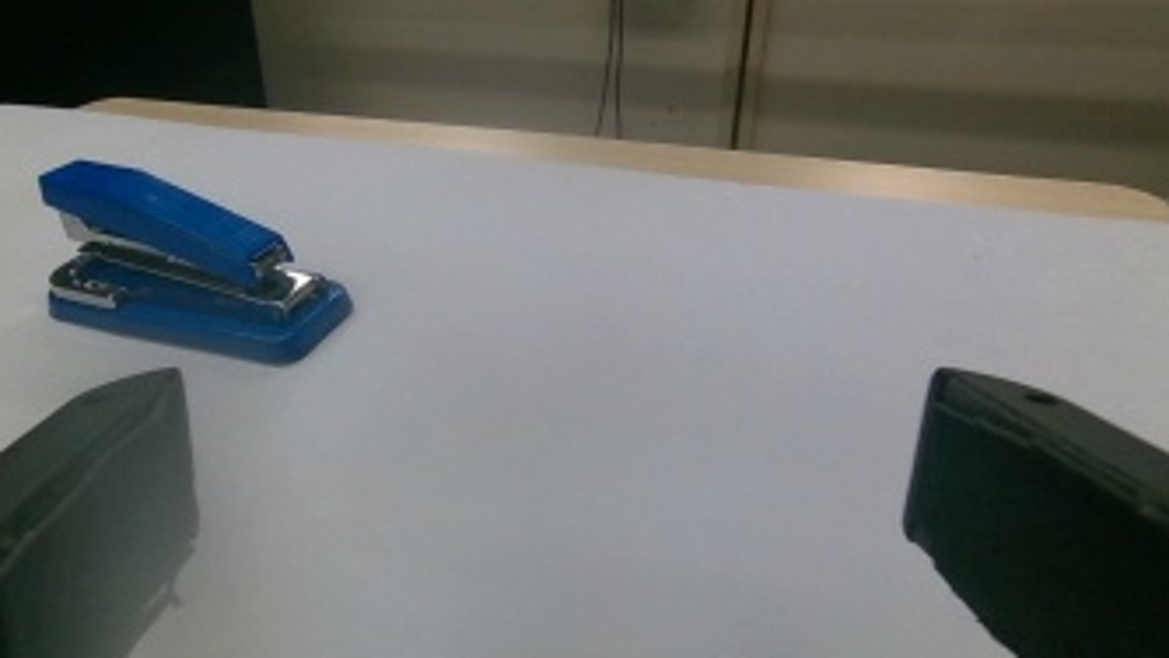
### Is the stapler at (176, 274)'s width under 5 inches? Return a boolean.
True

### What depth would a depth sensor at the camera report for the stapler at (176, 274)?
Approximately 12.0 inches

